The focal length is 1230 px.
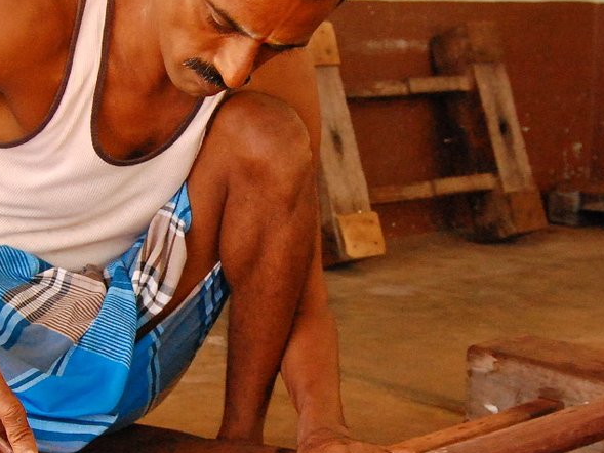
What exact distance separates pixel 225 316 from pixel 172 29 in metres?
2.29

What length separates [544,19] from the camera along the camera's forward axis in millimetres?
5487

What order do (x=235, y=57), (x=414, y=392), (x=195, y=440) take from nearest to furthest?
(x=235, y=57) < (x=195, y=440) < (x=414, y=392)

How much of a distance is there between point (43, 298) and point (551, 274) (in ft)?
9.04

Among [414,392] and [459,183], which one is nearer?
[414,392]

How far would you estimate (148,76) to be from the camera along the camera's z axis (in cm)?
194

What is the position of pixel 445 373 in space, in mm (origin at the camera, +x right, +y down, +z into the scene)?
(353, 362, 3017)

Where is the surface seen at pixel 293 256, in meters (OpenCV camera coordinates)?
(-0.01, 0.05, 1.98)

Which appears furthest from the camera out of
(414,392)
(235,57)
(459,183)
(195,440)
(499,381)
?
(459,183)

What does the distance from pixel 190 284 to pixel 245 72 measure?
0.47 meters

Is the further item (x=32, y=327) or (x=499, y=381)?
(x=499, y=381)

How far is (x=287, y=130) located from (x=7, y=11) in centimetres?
47

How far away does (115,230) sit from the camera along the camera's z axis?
200cm

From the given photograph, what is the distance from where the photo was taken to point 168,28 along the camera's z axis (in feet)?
5.68

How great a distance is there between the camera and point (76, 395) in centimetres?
182

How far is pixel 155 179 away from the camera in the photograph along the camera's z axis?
197 cm

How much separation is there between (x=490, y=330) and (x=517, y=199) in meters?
1.64

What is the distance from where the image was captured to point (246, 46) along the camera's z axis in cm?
164

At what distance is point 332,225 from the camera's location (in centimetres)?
444

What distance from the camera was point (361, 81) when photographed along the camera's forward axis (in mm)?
4919

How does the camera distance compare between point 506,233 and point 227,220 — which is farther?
point 506,233

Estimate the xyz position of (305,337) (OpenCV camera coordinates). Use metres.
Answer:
(0.00, 0.19, 2.05)

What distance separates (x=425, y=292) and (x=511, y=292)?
0.28 m
